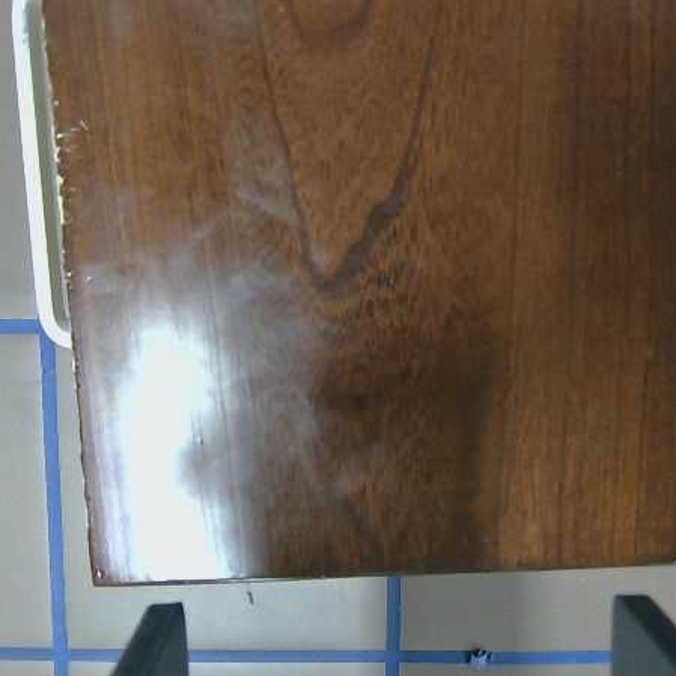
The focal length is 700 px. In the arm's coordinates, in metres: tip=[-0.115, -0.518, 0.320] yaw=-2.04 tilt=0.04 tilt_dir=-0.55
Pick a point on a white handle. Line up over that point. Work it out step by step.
White handle: at (39, 197)
Going straight down, the gripper lands at: (373, 491)
Gap right in the picture ≈ -0.146 m
Gap up in the picture ≈ 0.124 m
Picture right, in the arm's axes = (cos(yaw), sin(yaw)) = (cos(-2.04), sin(-2.04)) = (-0.452, -0.892)
Picture up, in the arm's axes = (-sin(yaw), cos(yaw)) = (0.892, -0.452)
Move = gap right × picture right + gap up × picture up = -0.146 × (-0.452, -0.892) + 0.124 × (0.892, -0.452) = (0.177, 0.074) m
Target = tip + move = (-0.115, -0.518) + (0.177, 0.074) = (0.062, -0.444) m
Distance to move = √(0.177² + 0.074²) = 0.192 m
Lined up already (within 0.02 m)? 0.192 ≥ 0.02, so no
